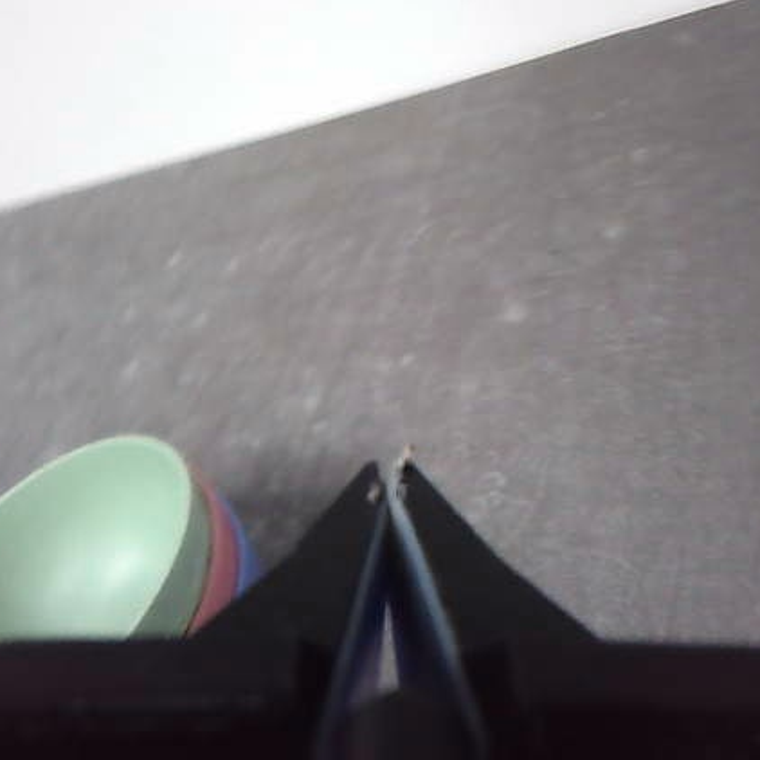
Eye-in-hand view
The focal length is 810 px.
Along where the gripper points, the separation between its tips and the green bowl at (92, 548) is 0.248 meters.
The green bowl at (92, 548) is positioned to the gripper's left.
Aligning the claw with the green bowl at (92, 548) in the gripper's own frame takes 0.158 meters left and 0.197 meters down.
